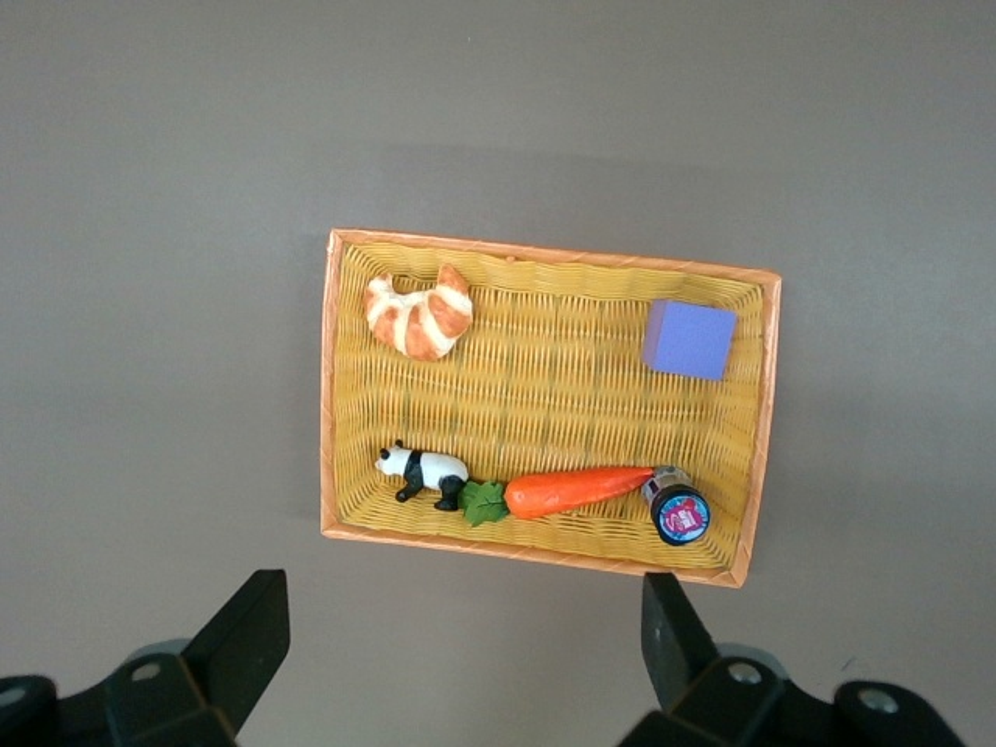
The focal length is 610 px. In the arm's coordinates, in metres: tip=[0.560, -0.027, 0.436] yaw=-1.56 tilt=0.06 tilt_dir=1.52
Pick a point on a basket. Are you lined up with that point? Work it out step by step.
Basket: pixel (545, 388)
Going straight down, the gripper lands at: (521, 405)
Gap right in the image ≈ 0.023 m
Gap up in the image ≈ 0.017 m
Image right, in the arm's axes = (cos(yaw), sin(yaw)) = (cos(-1.56), sin(-1.56)) = (0.011, -1.000)
Image up, in the arm's axes = (-sin(yaw), cos(yaw)) = (1.000, 0.011)
Move = gap right × image right + gap up × image up = 0.023 × (0.011, -1.000) + 0.017 × (1.000, 0.011) = (0.017, -0.023) m
Goal = tip + move = (0.560, -0.027) + (0.017, -0.023) = (0.577, -0.050) m
Distance to move = √(0.017² + (-0.023)²) = 0.029 m
Lined up (within 0.02 m)? 0.029 ≥ 0.02, so no
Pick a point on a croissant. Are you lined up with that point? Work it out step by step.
Croissant: pixel (424, 322)
Going straight down, the gripper lands at: (521, 405)
Gap right in the image ≈ -0.085 m
Gap up in the image ≈ 0.083 m
Image right, in the arm's axes = (cos(yaw), sin(yaw)) = (cos(-1.56), sin(-1.56)) = (0.011, -1.000)
Image up, in the arm's axes = (-sin(yaw), cos(yaw)) = (1.000, 0.011)
Move = gap right × image right + gap up × image up = -0.085 × (0.011, -1.000) + 0.083 × (1.000, 0.011) = (0.082, 0.086) m
Goal = tip + move = (0.560, -0.027) + (0.082, 0.086) = (0.642, 0.059) m
Distance to move = √(0.082² + 0.086²) = 0.119 m
Lined up (within 0.02 m)? 0.119 ≥ 0.02, so no
